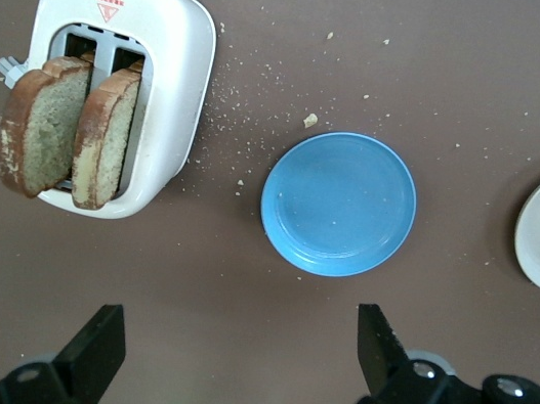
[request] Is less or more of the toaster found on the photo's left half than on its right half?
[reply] more
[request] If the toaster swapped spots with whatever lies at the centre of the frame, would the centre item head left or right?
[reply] left
